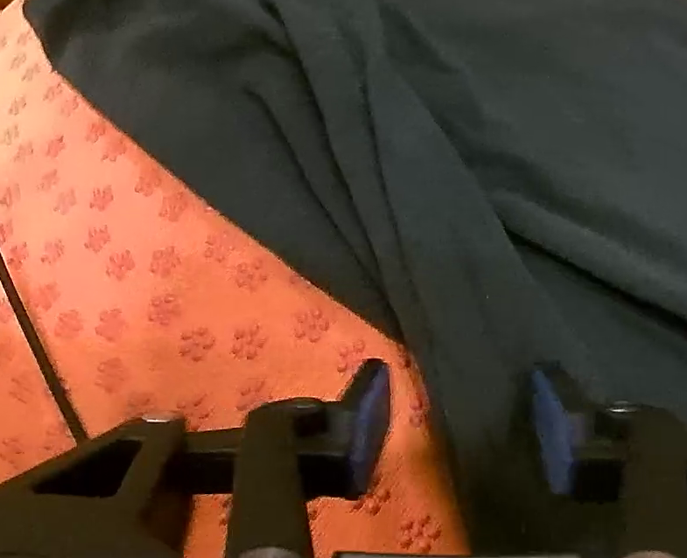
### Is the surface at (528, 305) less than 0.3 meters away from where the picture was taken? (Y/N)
Y

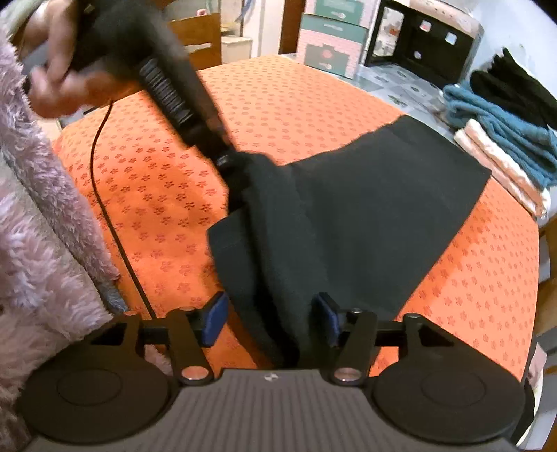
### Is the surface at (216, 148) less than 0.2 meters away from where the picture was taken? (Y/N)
Y

